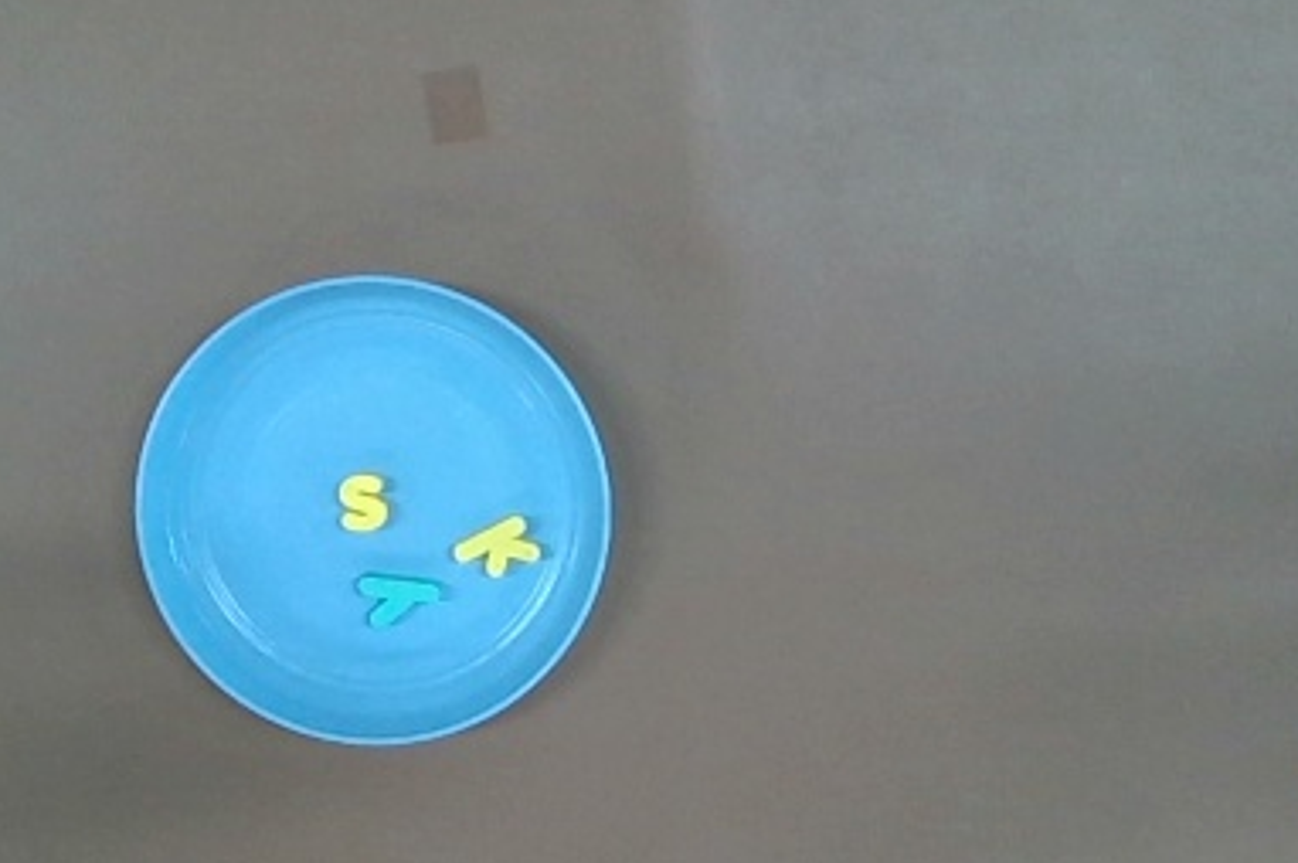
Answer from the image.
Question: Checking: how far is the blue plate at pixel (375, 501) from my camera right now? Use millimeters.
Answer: approximately 562 mm

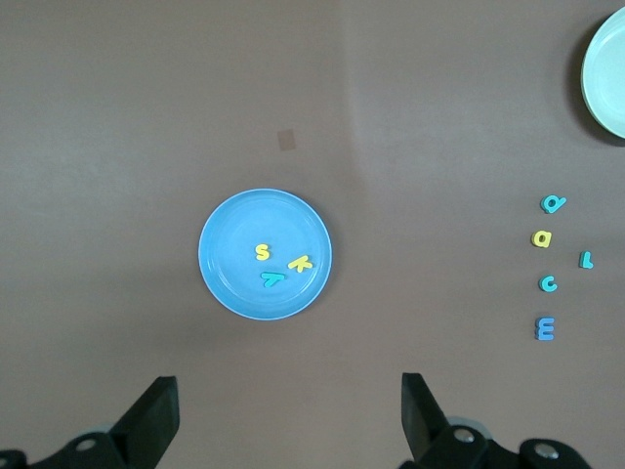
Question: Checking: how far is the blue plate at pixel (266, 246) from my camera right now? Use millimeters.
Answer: approximately 577 mm

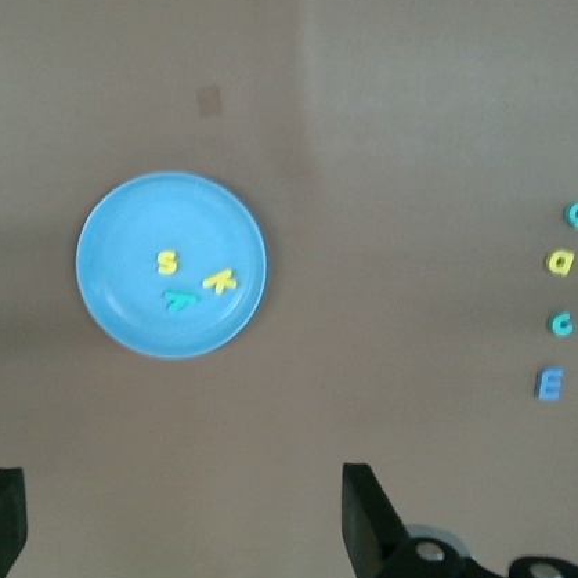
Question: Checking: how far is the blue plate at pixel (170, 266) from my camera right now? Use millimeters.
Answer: approximately 573 mm

